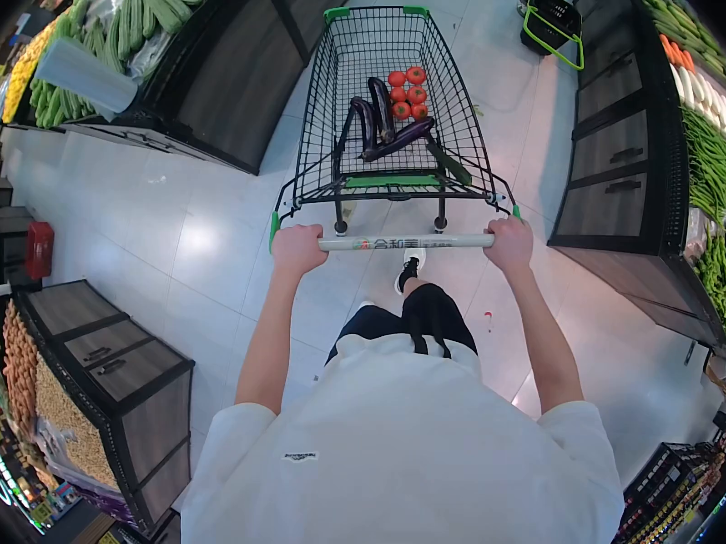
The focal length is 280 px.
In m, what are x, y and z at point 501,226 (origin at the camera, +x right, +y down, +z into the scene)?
(0.272, -0.090, 0.499)

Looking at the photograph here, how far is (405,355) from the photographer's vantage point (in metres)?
0.464

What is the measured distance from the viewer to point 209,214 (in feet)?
4.463

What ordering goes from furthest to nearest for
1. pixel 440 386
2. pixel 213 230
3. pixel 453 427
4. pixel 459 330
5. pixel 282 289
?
1. pixel 213 230
2. pixel 459 330
3. pixel 282 289
4. pixel 440 386
5. pixel 453 427

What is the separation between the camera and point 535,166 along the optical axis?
1.264m

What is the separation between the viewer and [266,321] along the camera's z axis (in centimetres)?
44.0

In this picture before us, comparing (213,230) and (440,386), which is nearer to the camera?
(440,386)

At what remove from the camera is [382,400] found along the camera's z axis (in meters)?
0.318

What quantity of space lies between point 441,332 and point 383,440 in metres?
0.380

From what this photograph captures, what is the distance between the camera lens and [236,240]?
137.1 centimetres

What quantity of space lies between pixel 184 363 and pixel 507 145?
87.55 inches

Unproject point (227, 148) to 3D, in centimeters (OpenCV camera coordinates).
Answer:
(-58.7, -54.5, 103.6)

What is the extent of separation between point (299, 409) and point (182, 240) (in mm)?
1479

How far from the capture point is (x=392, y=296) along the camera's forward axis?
1405mm

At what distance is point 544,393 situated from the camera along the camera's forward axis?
34.4 centimetres

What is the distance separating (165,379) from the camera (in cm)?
119.6

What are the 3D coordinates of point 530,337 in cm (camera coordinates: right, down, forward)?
(29.0, 11.1, 41.1)

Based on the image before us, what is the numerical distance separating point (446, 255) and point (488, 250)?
2.892 ft

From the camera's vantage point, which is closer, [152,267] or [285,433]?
[285,433]

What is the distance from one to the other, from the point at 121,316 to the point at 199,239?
3.429 ft

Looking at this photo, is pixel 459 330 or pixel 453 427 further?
pixel 459 330

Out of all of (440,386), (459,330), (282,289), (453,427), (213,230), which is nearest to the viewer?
(453,427)

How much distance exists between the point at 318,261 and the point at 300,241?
0.052 metres
